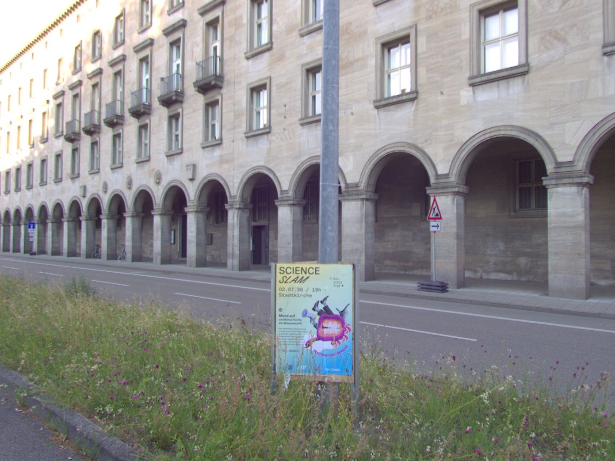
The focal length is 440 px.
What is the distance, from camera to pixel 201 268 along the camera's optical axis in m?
24.3

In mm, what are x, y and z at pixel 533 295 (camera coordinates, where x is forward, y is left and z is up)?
(12931, -6596, -1837)

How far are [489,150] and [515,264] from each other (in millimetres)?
4310

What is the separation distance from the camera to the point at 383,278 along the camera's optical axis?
1820cm

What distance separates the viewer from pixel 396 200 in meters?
19.8

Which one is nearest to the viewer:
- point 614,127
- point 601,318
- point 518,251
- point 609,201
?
point 601,318

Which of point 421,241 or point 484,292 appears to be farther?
point 421,241

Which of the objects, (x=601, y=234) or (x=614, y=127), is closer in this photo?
(x=614, y=127)

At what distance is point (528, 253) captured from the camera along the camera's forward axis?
16.1 meters

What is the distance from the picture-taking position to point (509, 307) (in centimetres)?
1159

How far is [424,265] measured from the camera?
1881cm

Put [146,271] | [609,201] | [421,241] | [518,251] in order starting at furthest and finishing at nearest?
1. [146,271]
2. [421,241]
3. [518,251]
4. [609,201]

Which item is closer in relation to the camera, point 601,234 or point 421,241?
point 601,234

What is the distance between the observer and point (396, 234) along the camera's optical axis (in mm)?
19779

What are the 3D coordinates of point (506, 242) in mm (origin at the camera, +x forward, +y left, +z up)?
(16706, -7482, -436)

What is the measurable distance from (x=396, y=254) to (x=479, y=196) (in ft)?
14.5

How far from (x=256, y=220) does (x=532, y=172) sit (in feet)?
49.6

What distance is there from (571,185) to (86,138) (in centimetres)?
3314

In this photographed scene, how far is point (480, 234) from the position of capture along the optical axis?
17.3 meters

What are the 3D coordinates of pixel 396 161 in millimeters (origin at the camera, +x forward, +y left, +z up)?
(19835, -3984, 2989)

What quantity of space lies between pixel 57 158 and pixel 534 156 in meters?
37.6

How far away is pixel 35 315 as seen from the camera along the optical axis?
293 inches

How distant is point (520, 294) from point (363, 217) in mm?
6055
